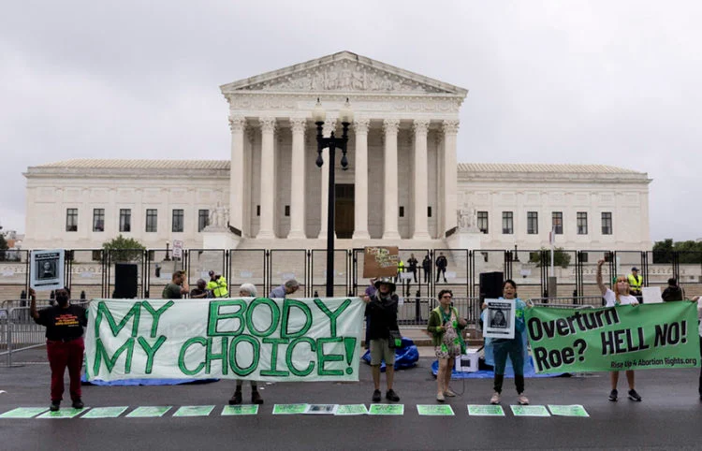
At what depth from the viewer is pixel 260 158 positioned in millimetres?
60719

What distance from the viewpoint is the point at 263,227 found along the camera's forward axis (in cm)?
5550

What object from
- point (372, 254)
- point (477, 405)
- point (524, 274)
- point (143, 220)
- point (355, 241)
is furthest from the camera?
point (143, 220)

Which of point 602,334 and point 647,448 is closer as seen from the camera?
point 647,448

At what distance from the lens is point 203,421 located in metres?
10.2

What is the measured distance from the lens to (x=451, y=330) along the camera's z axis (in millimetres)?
11914

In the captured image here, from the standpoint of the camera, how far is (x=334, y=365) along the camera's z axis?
11.9 meters

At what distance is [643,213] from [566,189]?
8.14 metres

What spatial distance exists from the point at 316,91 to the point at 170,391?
150 feet

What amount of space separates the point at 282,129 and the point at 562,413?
52.0 m

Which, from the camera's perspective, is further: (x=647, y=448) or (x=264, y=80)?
(x=264, y=80)

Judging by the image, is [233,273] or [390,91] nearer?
[233,273]

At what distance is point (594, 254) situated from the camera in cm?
5722

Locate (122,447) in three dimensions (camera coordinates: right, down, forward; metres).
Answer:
(-2.90, 2.82, 8.73)

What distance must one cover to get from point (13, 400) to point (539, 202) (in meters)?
62.5

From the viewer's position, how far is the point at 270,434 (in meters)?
9.44

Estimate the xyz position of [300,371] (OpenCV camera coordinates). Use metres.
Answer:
(-0.86, 2.52, 11.83)

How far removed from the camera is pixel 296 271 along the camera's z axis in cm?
4253

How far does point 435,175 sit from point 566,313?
49.8 meters

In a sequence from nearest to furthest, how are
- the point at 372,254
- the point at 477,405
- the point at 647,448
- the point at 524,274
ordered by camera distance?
the point at 647,448 < the point at 477,405 < the point at 372,254 < the point at 524,274

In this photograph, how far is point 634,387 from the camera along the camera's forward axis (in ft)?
41.1

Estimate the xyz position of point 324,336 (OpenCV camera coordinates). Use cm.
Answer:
(-47, 194, 1206)

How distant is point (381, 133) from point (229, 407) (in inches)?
2010
